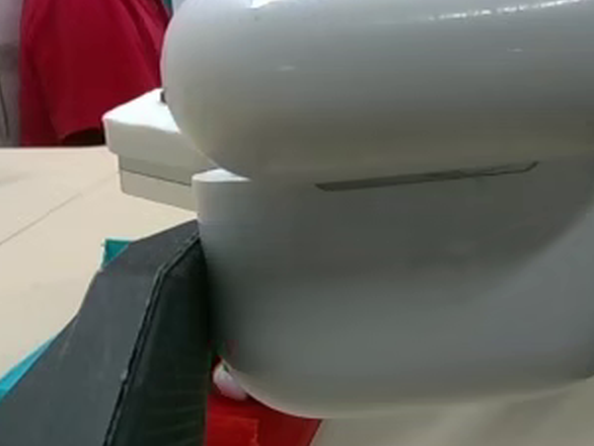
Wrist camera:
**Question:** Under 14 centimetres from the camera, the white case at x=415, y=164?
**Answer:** Yes.

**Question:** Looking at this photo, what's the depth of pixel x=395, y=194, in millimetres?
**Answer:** I'd estimate 86 millimetres.

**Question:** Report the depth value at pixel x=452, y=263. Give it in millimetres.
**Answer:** Pixel x=452, y=263 sits about 86 millimetres away.

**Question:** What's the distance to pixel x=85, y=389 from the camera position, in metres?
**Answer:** About 0.065 metres from the camera.

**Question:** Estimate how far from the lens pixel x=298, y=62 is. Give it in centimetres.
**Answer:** Looks like 7.3 centimetres.

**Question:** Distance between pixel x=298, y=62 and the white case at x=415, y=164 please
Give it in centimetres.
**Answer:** roughly 1.6 centimetres

